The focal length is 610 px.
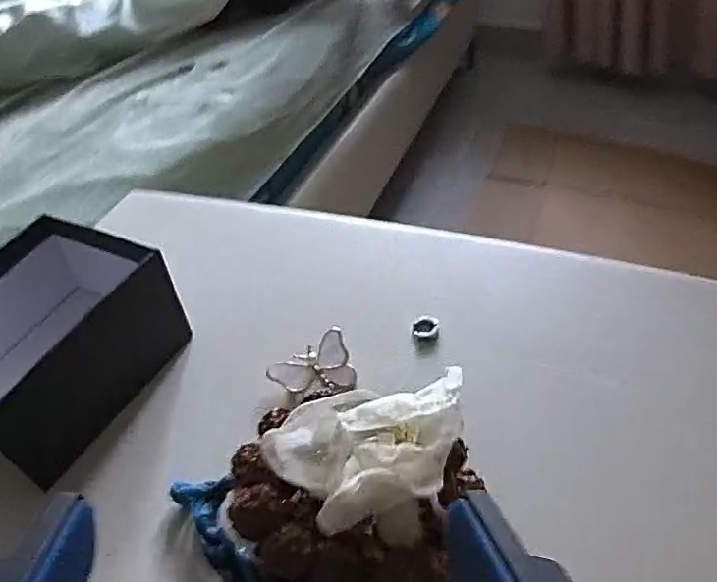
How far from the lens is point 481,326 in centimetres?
29.4

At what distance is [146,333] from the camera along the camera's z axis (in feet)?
0.92

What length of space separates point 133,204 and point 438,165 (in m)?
0.92

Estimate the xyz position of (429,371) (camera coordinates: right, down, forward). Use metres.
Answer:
(0.033, 0.036, 0.276)

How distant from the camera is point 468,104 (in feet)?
4.77

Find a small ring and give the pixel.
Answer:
[425, 330]

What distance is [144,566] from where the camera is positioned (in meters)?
0.21

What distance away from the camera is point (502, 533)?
0.320ft

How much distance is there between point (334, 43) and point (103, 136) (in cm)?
35.2

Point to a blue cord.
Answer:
(219, 534)

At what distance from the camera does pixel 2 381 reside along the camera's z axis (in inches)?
11.65

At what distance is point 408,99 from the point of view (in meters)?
1.07

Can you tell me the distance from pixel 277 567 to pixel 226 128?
1.522ft

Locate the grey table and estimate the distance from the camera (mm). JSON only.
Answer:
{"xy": [602, 357], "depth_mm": 268}

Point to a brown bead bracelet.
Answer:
[337, 544]

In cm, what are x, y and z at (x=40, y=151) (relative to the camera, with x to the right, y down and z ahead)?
(-31.2, -14.7, 53.8)

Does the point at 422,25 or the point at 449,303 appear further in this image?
the point at 422,25

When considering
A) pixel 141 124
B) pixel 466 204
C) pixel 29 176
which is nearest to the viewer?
pixel 29 176

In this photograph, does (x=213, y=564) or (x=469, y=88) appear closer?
(x=213, y=564)

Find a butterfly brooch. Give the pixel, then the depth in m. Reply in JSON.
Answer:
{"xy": [317, 362], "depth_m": 0.281}

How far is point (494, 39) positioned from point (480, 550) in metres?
1.78

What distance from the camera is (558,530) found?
209 millimetres
